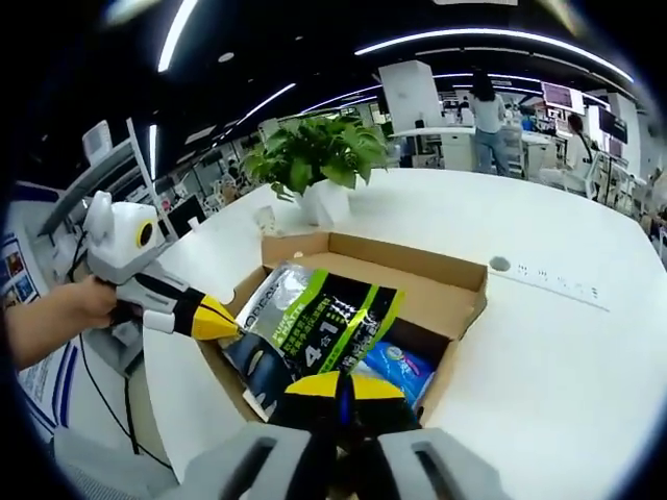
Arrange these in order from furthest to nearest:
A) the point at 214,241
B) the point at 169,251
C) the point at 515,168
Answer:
the point at 515,168, the point at 169,251, the point at 214,241

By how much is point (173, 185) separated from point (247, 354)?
6.781 metres

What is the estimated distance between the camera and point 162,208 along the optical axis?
1.376m

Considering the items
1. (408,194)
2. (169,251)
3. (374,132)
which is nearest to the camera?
(374,132)

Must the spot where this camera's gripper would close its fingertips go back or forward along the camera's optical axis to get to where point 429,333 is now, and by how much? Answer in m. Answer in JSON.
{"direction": "forward", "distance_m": 0.042}

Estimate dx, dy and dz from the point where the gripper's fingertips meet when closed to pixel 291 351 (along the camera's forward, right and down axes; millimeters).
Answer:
(28, -51, 6)

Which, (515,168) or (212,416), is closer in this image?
(212,416)

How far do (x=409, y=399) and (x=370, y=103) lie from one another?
6.262 m

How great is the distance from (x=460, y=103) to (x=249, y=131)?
5735 mm

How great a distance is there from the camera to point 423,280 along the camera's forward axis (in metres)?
0.308

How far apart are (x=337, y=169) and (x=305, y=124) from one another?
5.35 inches

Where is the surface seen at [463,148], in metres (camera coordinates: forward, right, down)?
(2.226, 1.563, -1.590)

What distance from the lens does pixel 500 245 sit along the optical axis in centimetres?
35.1

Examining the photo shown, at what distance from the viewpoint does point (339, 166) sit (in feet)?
1.538

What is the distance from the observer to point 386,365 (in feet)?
0.609

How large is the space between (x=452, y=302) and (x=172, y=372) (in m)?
0.496

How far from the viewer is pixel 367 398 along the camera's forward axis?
79 millimetres

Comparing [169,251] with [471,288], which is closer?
[471,288]

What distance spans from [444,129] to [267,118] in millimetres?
4932

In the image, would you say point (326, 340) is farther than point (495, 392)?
No

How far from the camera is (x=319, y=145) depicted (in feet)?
1.491

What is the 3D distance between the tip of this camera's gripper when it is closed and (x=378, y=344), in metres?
0.079

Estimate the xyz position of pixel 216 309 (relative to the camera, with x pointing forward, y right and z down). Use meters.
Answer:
(0.190, -0.126, 0.039)

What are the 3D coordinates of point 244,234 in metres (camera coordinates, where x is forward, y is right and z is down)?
(0.748, -0.365, -0.131)

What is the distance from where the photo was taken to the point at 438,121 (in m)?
3.798

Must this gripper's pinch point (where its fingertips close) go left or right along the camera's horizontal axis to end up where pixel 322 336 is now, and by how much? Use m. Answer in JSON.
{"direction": "left", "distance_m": 0.025}

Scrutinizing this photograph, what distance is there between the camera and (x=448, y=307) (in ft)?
0.724
